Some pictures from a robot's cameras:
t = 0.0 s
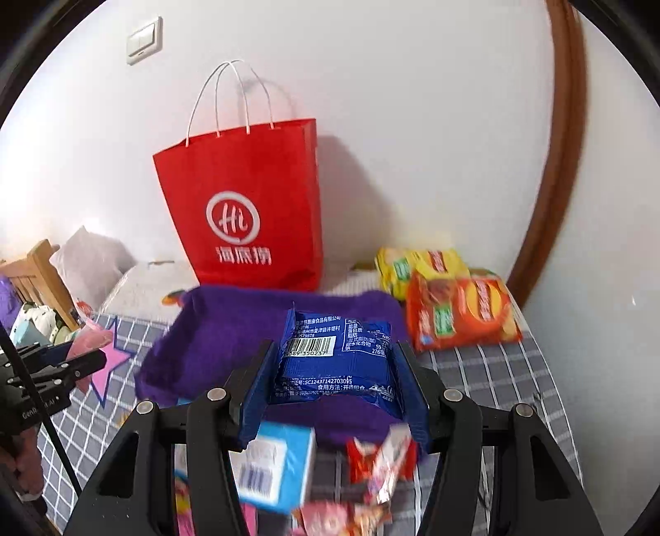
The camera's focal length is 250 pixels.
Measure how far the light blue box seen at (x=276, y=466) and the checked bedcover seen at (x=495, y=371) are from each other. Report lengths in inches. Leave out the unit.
12.3
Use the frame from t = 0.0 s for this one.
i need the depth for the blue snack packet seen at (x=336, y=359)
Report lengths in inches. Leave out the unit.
4.0
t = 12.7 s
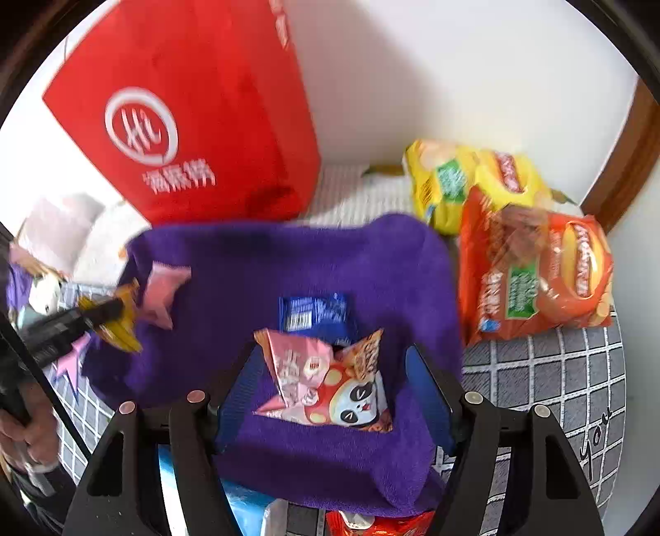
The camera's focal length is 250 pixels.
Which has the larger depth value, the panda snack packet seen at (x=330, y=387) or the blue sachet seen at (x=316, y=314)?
blue sachet
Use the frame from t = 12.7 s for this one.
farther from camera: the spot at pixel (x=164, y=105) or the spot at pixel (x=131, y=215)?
spot at pixel (x=131, y=215)
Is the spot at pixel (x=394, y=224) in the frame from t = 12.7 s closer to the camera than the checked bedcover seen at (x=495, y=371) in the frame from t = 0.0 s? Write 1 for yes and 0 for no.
1
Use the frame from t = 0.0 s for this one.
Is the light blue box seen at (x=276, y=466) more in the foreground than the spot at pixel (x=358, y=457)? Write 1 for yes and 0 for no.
1
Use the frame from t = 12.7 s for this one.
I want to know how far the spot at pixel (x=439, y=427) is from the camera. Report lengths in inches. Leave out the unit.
2.8
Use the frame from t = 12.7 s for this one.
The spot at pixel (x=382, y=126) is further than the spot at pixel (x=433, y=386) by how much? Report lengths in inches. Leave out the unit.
6.8
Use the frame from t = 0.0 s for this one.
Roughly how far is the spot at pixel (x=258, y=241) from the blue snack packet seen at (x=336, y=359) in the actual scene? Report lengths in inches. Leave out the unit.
11.4
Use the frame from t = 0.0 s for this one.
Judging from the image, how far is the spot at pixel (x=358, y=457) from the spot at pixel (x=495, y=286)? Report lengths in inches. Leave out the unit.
12.3
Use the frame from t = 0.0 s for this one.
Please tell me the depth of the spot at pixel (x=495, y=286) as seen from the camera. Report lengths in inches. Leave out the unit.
13.4
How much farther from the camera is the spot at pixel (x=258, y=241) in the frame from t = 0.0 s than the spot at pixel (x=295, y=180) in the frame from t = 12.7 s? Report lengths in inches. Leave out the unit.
5.5
